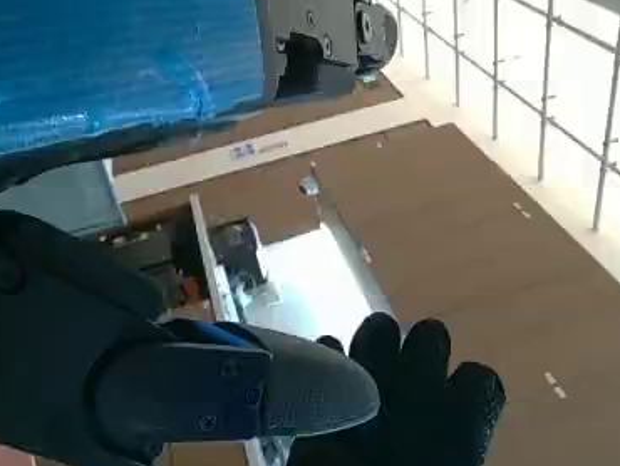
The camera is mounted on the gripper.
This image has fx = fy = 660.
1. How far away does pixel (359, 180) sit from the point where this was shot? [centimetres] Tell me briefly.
Pixel (359, 180) has a depth from the camera of 383.7cm.
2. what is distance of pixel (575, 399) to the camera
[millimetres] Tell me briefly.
From where the picture was taken, pixel (575, 399) is about 2529mm away.
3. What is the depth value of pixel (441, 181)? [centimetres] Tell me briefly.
From the viewpoint of this photo, pixel (441, 181) is 374.8cm away.
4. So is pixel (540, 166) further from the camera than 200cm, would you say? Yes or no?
yes
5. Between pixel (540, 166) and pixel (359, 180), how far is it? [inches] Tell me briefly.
The distance from pixel (359, 180) to pixel (540, 166) is 43.0in.
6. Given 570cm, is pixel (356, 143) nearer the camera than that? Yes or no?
yes
